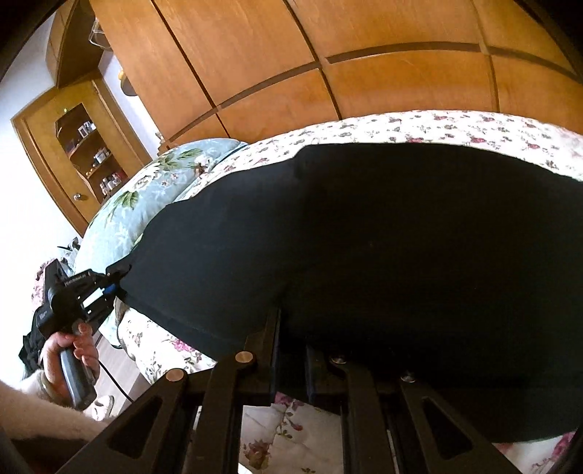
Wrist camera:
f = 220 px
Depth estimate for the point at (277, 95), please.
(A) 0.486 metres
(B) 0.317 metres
(A)
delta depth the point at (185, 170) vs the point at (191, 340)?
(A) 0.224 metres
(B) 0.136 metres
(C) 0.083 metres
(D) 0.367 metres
(D)
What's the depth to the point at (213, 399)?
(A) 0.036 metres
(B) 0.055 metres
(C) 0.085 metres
(B)
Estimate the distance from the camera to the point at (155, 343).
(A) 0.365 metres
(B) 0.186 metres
(B)
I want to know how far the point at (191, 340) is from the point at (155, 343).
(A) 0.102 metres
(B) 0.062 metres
(B)
